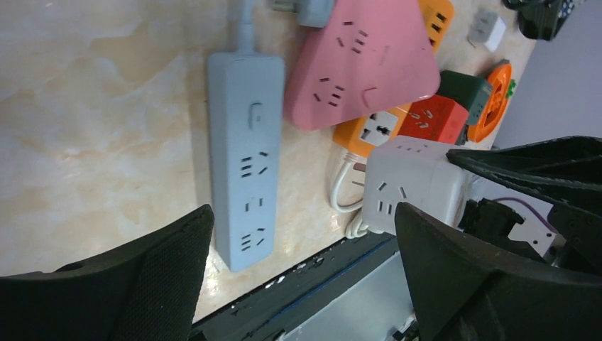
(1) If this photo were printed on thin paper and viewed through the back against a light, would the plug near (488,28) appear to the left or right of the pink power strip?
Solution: left
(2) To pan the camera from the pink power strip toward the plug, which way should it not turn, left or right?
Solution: left
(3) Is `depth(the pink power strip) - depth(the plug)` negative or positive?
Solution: negative
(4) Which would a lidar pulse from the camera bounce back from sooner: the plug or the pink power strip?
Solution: the pink power strip
